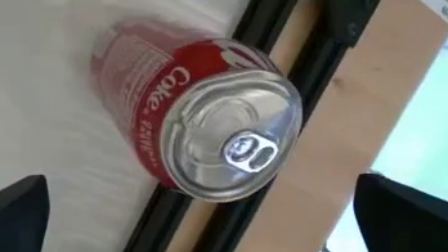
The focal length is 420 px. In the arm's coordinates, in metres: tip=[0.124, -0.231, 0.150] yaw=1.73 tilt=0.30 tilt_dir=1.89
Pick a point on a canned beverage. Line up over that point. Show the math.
Canned beverage: at (202, 100)
Going straight down, the gripper lands at: (157, 150)
Offset right in the image ≈ 0.014 m
Offset up in the image ≈ 0.018 m
Image right, in the arm's axes = (cos(yaw), sin(yaw)) = (cos(1.73), sin(1.73)) = (-0.159, 0.987)
Image up, in the arm's axes = (-sin(yaw), cos(yaw)) = (-0.987, -0.159)
Move = offset right × image right + offset up × image up = 0.014 × (-0.159, 0.987) + 0.018 × (-0.987, -0.159) = (-0.020, 0.011) m
New position = tip + move = (0.124, -0.231) + (-0.020, 0.011) = (0.104, -0.220) m
Distance to move = √((-0.020)² + 0.011²) = 0.023 m
Lined up already (within 0.02 m)? 0.023 ≥ 0.02, so no
